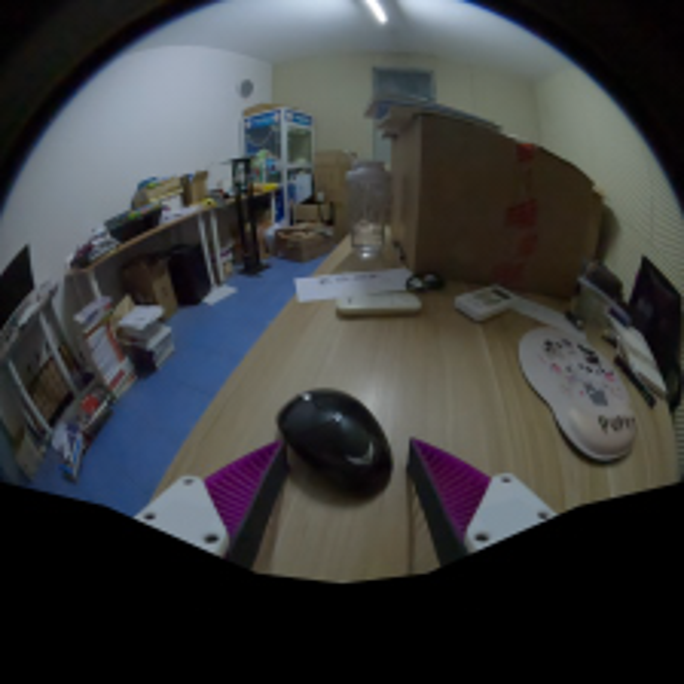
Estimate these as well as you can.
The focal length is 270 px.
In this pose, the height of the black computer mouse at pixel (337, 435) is 3.4 cm.
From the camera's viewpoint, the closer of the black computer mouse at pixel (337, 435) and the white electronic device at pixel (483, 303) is the black computer mouse.
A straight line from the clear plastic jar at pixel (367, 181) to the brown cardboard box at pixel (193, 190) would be 218.7 cm long.
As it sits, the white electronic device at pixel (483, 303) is 1.9 cm tall.
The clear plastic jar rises 20.1 cm from the work surface.
